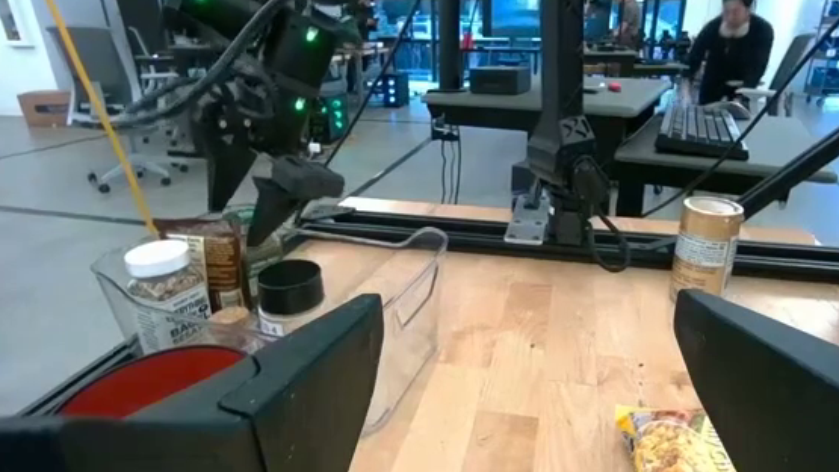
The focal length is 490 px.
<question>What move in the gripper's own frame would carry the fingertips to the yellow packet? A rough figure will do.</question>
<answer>11 cm to the right, 18 cm down and 13 cm forward, gripper frame.</answer>
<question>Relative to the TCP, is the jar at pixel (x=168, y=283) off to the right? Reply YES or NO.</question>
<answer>NO</answer>
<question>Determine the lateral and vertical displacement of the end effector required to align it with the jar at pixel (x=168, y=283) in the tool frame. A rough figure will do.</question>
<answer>The sideways and vertical offset from the gripper's axis to the jar at pixel (x=168, y=283) is 26 cm to the left and 12 cm down.</answer>
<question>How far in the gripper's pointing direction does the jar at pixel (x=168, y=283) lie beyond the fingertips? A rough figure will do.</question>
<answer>24 cm in the pointing direction.</answer>
